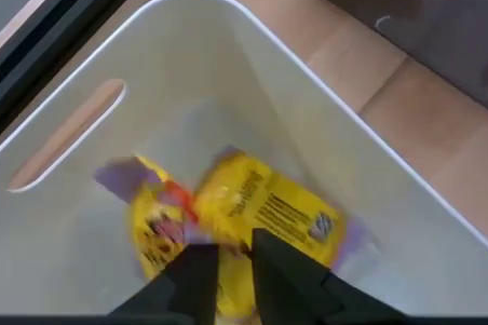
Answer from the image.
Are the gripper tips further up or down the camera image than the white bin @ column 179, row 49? Down
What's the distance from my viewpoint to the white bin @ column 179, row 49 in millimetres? 126
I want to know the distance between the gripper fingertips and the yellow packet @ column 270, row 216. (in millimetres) 58
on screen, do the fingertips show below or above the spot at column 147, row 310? Above
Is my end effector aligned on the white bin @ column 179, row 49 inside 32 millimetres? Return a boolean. False
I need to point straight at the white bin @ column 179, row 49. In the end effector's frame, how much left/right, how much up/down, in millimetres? left by 19 and up by 57
